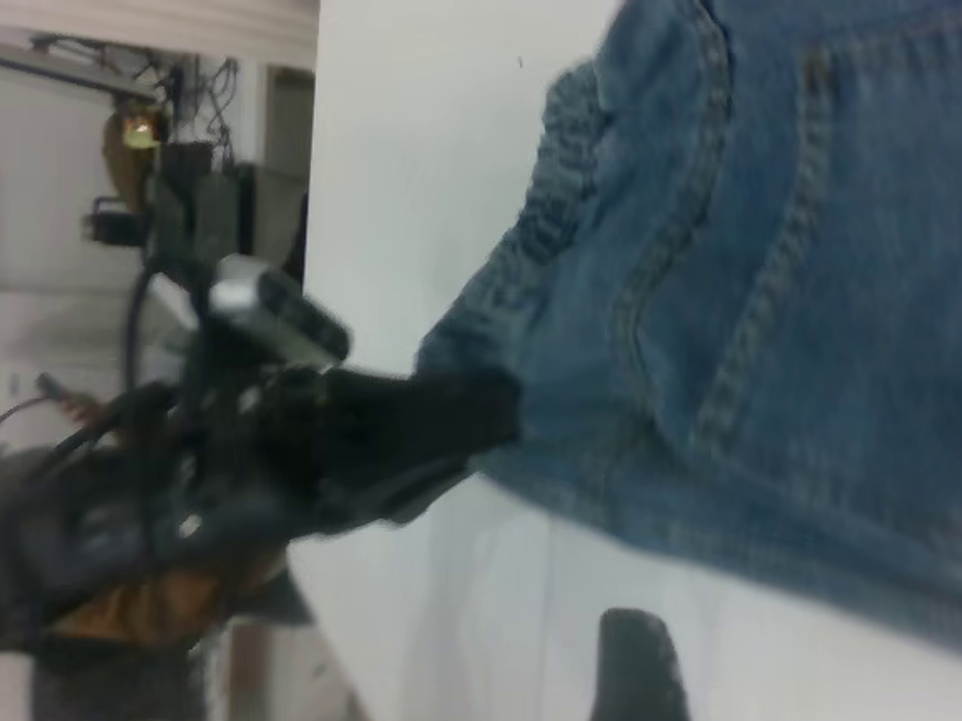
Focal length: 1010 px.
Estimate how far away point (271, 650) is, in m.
2.962
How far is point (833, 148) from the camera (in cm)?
28.1
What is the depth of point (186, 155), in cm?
182.8
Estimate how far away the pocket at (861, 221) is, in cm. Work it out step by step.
True size ≈ 13.2 cm
Edge pixels: (861, 34), (861, 534)
Size in pixels = 534 - 34 = 500 px
Distance from the camera = focal length · true size / size in pixels = 1010 · 13.2 / 500 = 26.7 cm
